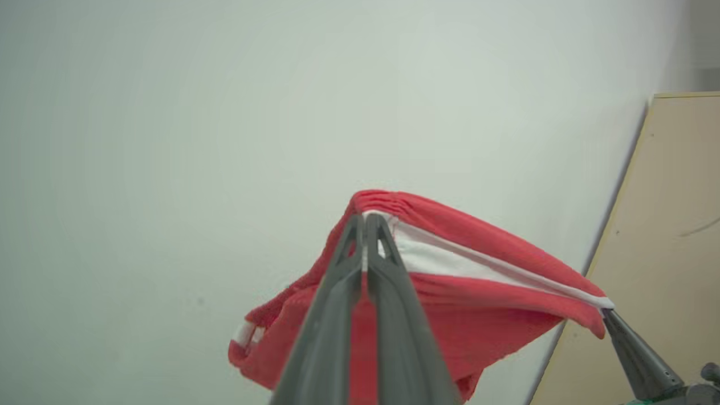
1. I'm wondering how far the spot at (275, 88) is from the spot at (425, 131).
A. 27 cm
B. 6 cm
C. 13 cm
A
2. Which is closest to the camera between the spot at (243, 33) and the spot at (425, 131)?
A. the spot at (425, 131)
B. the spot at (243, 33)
B
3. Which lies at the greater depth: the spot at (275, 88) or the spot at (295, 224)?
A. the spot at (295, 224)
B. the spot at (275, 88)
A
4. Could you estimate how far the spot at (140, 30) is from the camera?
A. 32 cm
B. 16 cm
A
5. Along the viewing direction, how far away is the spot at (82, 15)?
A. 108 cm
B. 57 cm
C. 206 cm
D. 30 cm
D
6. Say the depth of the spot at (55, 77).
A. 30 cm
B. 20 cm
A
